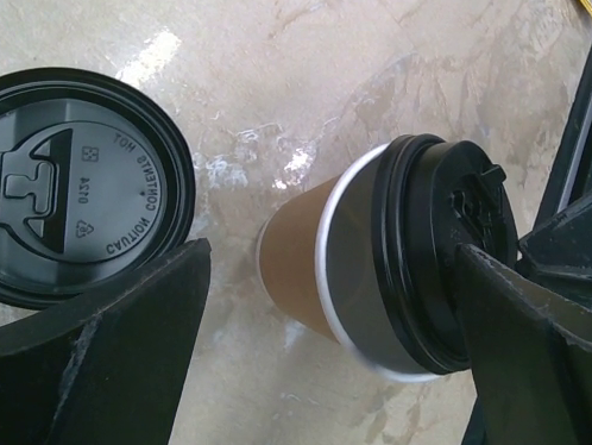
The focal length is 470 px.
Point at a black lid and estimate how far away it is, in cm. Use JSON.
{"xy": [439, 200], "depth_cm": 14.9}
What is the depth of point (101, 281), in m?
0.185
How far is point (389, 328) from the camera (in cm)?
14.5
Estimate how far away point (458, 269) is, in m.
0.144
